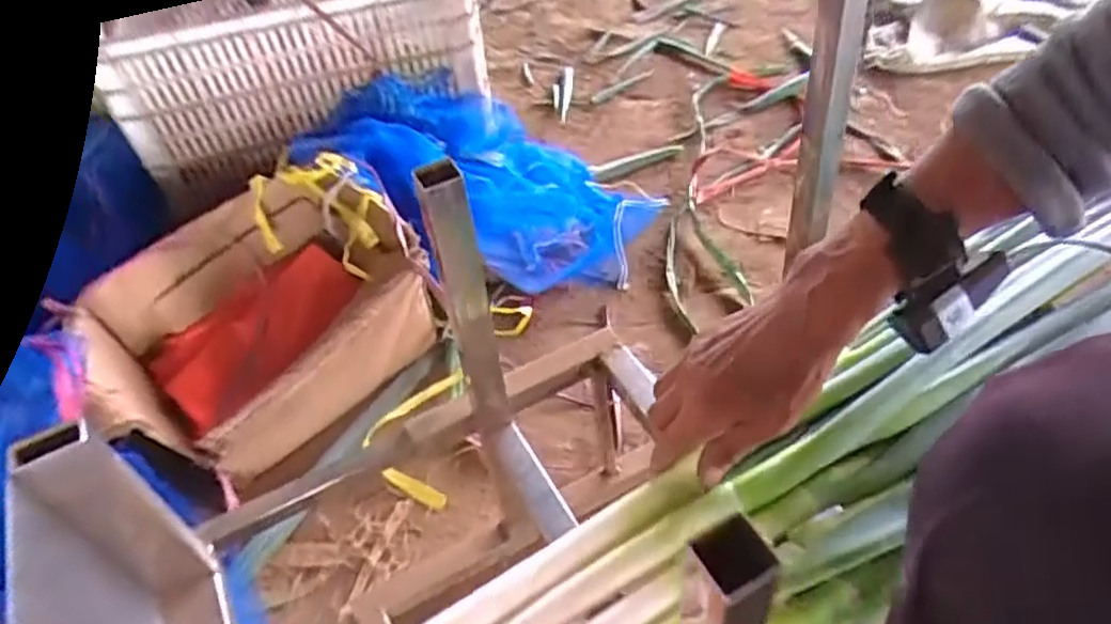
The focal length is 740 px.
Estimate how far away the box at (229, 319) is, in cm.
79.2
